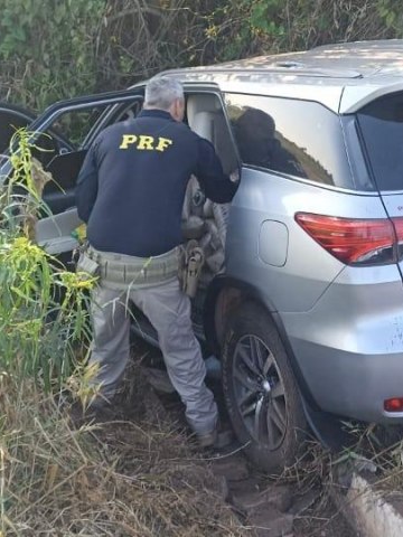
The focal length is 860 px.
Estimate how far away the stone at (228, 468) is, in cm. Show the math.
Opposite edges: (212, 468), (248, 468)
Actual size ≈ 17.1 cm
Size in pixels = 248 − 212 = 36 px
Depth = focal length × actual size ÷ size in pixels = 860 × 17.1 ÷ 36 = 408.5 cm
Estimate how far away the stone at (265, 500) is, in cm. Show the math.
Opposite edges: (231, 499), (292, 498)
Actual size ≈ 26.7 cm
Size in pixels = √((292 − 231)² + (499 − 498)²) = 61 px
Depth = focal length × actual size ÷ size in pixels = 860 × 26.7 ÷ 61 = 376.4 cm
